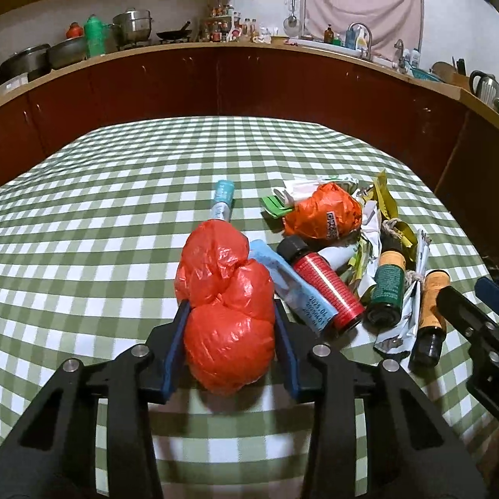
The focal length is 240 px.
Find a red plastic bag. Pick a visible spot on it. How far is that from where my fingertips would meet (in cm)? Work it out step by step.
Where the fingertips would meet: pixel (232, 311), depth ≈ 13.1 cm
Red plastic bag: pixel (228, 290), depth ≈ 10.4 cm
Forward = object depth - fingertip depth = 10.4 - 13.1 = -2.7 cm
Right of the fingertips ≈ -0.2 cm
Down from the fingertips ≈ -1.7 cm
Straight-line distance = sqrt(forward^2 + right^2 + down^2) = sqrt((-2.7)^2 + (-0.2)^2 + (-1.7)^2) = 3.2 cm
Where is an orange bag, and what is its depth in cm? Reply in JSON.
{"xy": [331, 213], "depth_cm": 15.0}
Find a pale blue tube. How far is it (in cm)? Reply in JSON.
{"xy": [301, 297], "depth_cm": 12.9}
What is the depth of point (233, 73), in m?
1.47
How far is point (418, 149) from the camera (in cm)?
116.7
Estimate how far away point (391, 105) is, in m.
1.07
